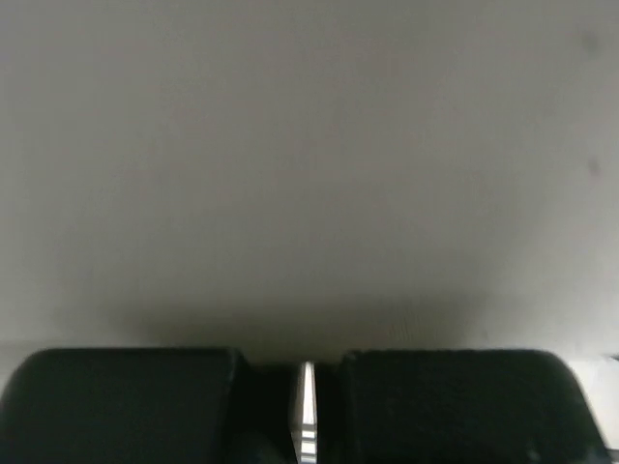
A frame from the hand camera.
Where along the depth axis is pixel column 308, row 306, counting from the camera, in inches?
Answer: Looks like 3.4 inches.
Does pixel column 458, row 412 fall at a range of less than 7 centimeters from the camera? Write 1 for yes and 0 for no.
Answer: 1
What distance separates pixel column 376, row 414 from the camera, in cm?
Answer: Somewhere near 3.1 centimeters.
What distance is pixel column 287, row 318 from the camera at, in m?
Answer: 0.086 meters or so.
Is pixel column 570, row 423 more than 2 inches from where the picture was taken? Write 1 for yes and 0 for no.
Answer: 0
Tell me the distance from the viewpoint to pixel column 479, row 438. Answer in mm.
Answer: Looks like 29 millimeters.
